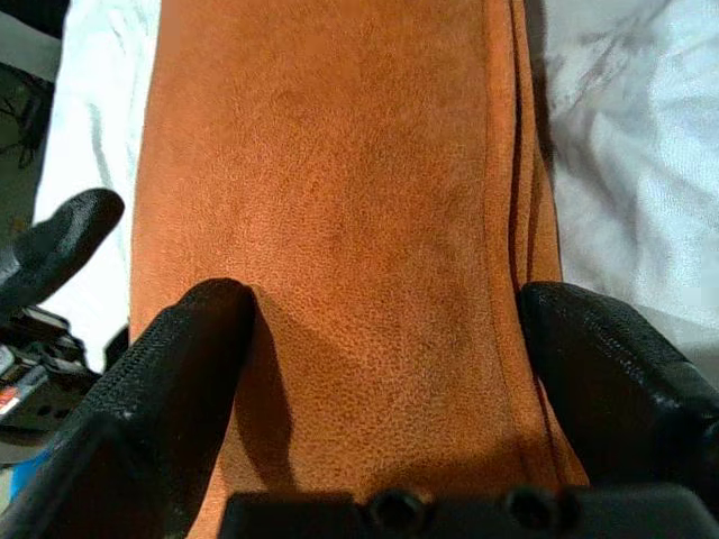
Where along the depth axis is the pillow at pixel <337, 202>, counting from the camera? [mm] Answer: 104 millimeters.
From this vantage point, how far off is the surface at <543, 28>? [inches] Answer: 6 inches.
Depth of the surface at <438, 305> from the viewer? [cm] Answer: 9 centimeters.
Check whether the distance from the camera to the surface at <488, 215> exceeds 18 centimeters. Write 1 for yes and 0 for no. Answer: 0
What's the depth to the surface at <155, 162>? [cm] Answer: 14 centimeters.
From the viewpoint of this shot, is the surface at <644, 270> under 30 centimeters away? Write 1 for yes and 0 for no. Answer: 1
